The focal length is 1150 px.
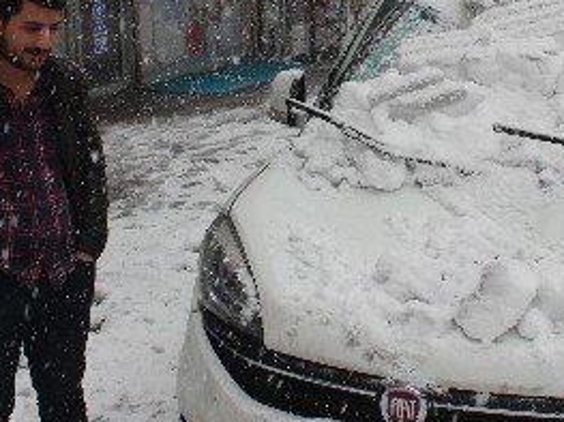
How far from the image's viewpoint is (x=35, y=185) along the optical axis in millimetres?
3536

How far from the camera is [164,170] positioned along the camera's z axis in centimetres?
948

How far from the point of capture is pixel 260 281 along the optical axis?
3.50 metres

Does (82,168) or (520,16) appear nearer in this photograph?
(82,168)

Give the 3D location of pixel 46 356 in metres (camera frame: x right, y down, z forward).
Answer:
(-0.75, 0.46, 3.76)

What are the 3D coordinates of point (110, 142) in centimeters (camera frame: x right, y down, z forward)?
(-158, -64, 1071)

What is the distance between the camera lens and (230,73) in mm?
15202

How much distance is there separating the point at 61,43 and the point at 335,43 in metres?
6.54

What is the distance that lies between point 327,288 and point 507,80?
1.32 meters

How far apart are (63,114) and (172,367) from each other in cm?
198

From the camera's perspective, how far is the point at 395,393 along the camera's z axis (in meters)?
3.17

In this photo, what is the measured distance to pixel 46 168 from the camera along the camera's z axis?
3.57 meters

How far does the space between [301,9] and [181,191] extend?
9.23 metres

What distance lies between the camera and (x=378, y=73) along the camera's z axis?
15.7 ft

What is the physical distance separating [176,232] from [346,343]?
4.35 metres

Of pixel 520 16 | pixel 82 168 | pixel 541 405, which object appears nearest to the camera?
pixel 541 405

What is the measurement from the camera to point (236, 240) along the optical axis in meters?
3.79

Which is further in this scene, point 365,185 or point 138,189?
point 138,189

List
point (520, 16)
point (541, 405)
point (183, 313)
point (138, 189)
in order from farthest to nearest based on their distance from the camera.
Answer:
1. point (138, 189)
2. point (183, 313)
3. point (520, 16)
4. point (541, 405)

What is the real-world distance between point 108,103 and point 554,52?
9.31 meters

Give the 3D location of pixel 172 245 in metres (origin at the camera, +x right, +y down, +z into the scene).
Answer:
(-0.67, 0.21, 7.21)

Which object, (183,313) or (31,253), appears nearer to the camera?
(31,253)

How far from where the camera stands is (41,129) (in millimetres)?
3554
